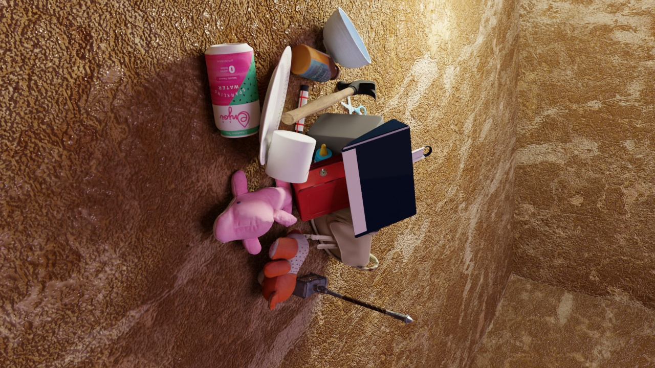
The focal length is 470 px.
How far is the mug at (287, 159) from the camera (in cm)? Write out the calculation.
Edges: (295, 132), (284, 181)
Physical size ≈ 10.8 cm
Size in pixels = √((295 − 284)² + (181 − 132)²) = 50 px
Distance from the camera = focal length × physical size ÷ size in pixels = 470 × 10.8 ÷ 50 = 101.5 cm
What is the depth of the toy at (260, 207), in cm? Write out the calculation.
Edges: (279, 180), (250, 254)
Physical size ≈ 16.8 cm
Size in pixels = √((279 − 250)² + (254 − 180)²) = 79 px
Distance from the camera = focal length × physical size ÷ size in pixels = 470 × 16.8 ÷ 79 = 99.9 cm
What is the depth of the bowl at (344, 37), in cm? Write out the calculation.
Edges: (336, 8), (369, 64)
Physical size ≈ 15.6 cm
Size in pixels = √((369 − 336)² + (64 − 8)²) = 65 px
Distance from the camera = focal length × physical size ÷ size in pixels = 470 × 15.6 ÷ 65 = 112.8 cm
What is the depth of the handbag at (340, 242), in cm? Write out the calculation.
Edges: (314, 233), (376, 233)
Physical size ≈ 16.3 cm
Size in pixels = 376 − 314 = 62 px
Distance from the camera = focal length × physical size ÷ size in pixels = 470 × 16.3 ÷ 62 = 123.6 cm
